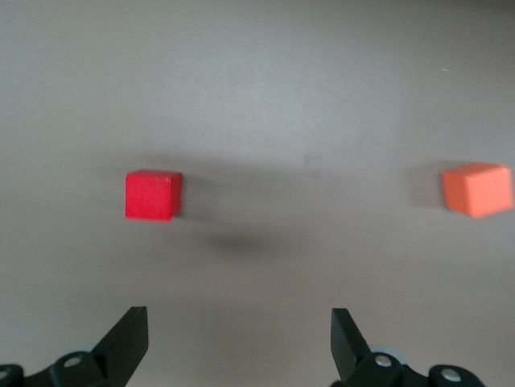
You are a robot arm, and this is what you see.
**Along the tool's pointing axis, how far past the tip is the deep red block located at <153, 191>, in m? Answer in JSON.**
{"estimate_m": 0.179}

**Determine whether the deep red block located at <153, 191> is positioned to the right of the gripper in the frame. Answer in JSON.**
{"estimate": false}

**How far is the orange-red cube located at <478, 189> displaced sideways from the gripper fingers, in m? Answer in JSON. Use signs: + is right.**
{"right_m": 0.256}

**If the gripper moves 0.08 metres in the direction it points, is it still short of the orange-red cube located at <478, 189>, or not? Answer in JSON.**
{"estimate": true}

